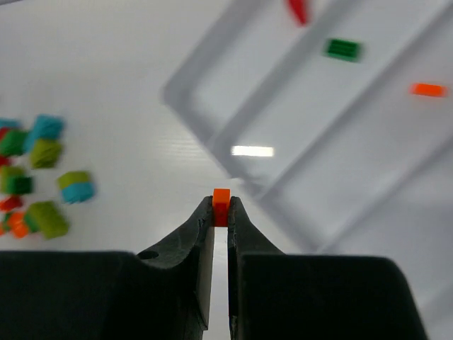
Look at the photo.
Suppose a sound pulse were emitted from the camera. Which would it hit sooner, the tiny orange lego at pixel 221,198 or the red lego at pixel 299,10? the tiny orange lego
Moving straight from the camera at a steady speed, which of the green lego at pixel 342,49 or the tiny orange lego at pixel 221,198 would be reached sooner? the tiny orange lego
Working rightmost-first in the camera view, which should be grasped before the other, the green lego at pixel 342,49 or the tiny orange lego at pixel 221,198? the green lego
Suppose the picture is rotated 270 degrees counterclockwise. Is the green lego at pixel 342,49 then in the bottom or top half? bottom
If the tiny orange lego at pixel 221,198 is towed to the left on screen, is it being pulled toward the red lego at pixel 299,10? no
